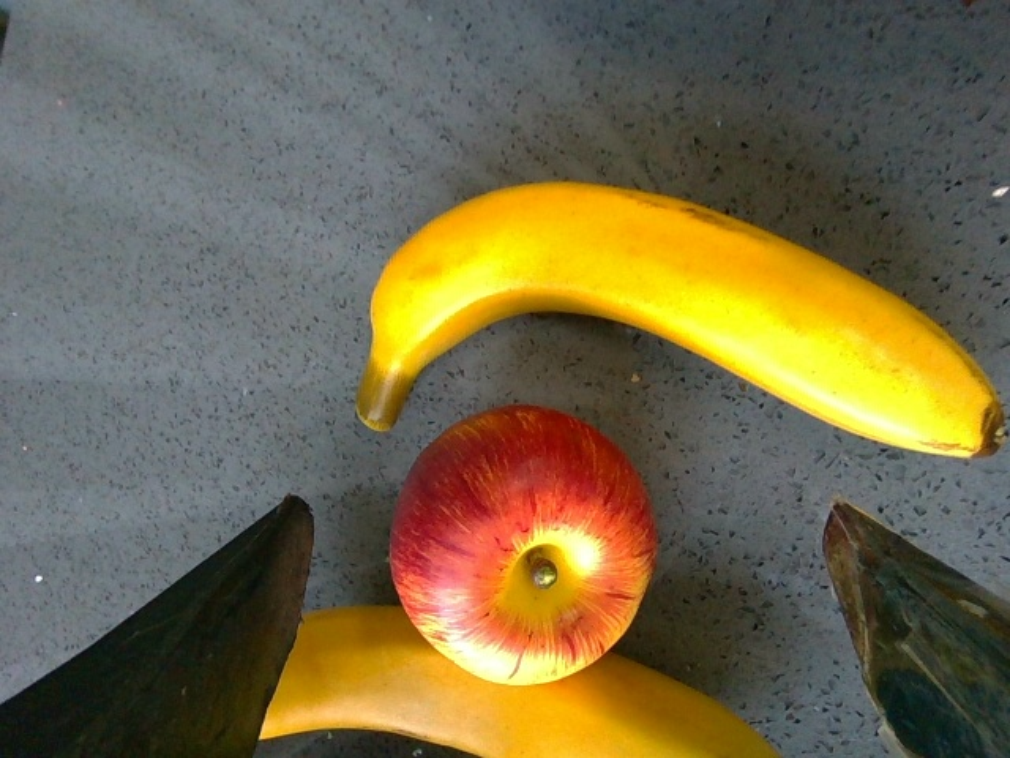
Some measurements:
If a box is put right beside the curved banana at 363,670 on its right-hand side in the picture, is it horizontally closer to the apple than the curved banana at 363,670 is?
yes

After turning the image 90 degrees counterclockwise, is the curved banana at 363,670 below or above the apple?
below

